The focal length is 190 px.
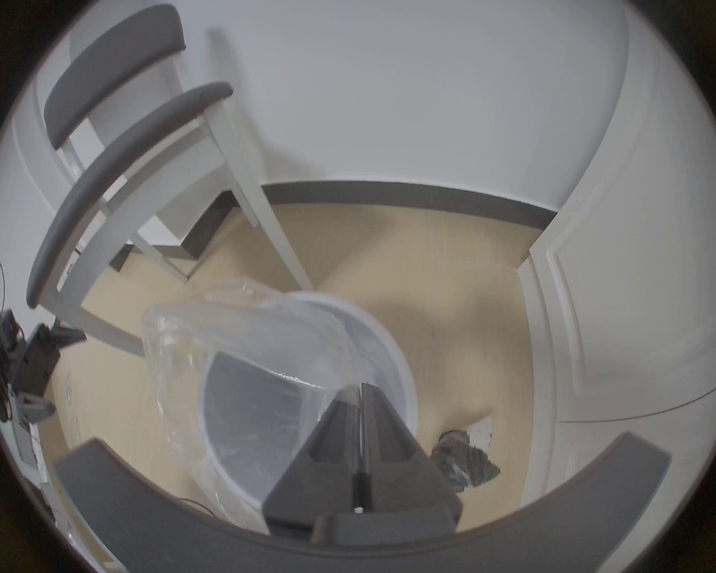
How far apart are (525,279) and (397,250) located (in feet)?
1.20

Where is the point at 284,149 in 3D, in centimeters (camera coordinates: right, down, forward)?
(-22.5, -41.6, 48.8)

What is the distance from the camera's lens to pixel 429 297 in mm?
451

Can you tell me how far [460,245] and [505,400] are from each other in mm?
418

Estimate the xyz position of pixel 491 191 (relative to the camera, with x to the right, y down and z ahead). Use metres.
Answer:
(0.405, -0.290, 0.479)

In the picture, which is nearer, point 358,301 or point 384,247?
point 358,301

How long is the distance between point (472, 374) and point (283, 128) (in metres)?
0.78

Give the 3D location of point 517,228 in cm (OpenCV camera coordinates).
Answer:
(54.9, -20.0, 53.4)

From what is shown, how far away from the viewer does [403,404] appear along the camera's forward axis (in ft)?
0.48

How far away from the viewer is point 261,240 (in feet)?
1.95

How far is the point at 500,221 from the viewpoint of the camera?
1.813 ft

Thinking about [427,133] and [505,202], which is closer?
[427,133]

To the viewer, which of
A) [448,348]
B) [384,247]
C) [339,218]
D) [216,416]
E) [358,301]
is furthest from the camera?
[339,218]

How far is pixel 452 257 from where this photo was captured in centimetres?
50.0

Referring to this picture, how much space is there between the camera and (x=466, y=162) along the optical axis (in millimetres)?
434

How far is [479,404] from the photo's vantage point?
0.32 metres

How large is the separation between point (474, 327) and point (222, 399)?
48.1 centimetres

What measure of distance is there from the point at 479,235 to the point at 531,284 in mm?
219

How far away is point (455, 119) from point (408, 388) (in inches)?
22.10

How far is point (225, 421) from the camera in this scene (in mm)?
148

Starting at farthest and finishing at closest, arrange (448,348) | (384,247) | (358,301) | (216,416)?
(384,247) > (358,301) > (448,348) > (216,416)

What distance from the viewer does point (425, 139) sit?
1.341ft
